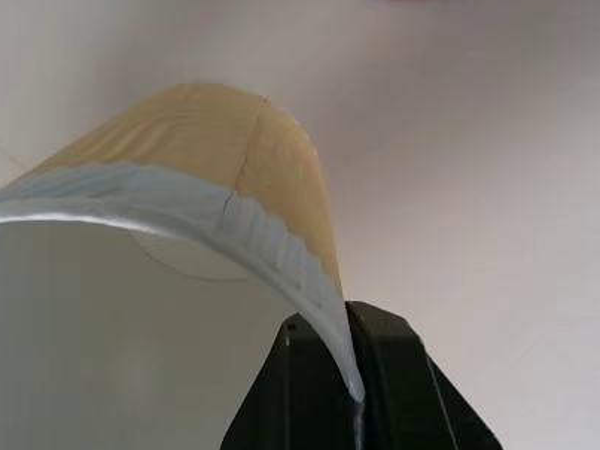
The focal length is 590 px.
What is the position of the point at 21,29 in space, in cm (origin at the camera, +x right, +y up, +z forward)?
(-15.2, 10.7, 32.1)

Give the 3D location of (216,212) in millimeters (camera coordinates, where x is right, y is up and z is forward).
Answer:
(-10, 1, 69)

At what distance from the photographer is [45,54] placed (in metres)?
0.32

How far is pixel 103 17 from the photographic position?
0.30 metres

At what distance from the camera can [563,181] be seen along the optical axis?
0.846 ft

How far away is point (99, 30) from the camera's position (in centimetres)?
30.6

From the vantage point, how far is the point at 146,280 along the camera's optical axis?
157 mm

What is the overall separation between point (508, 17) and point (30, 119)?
26.3 cm

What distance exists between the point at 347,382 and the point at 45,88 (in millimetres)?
318

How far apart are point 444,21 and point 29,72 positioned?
0.23m

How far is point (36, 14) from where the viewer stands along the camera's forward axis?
1.032 ft

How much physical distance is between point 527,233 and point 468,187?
0.113 ft

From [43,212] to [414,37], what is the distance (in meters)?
0.22

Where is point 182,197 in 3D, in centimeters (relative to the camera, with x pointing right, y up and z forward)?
(-1.4, 0.3, 7.0)

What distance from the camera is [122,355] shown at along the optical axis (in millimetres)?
137

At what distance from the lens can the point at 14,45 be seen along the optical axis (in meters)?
0.33

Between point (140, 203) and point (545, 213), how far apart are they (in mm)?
236

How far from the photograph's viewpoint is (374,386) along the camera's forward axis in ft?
0.22
